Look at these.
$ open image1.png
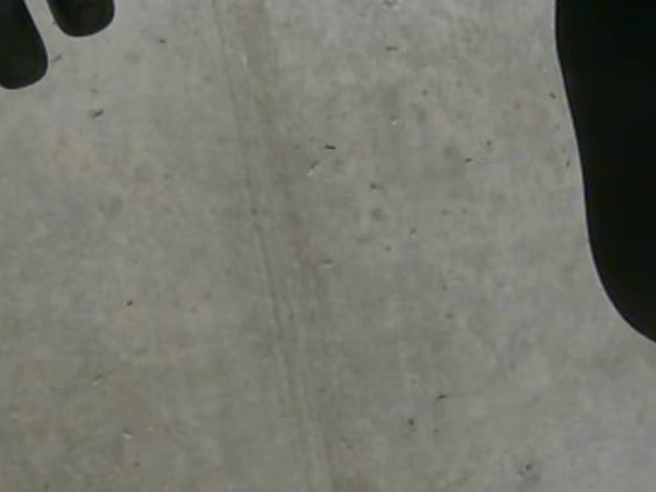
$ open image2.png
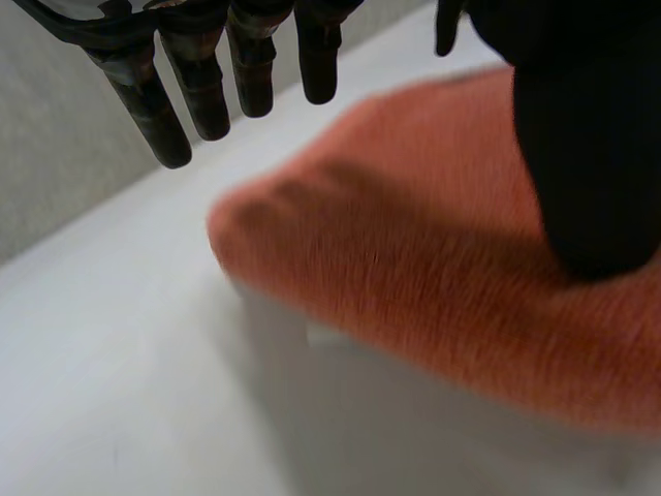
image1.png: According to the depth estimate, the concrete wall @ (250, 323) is 66.9 cm from the camera.
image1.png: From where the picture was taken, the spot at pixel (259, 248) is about 67.8 cm away.
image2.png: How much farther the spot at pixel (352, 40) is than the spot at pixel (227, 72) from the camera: 11.2 cm.
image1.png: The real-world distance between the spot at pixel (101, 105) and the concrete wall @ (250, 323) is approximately 23.8 cm.
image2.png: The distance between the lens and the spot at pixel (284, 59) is 70.6 cm.
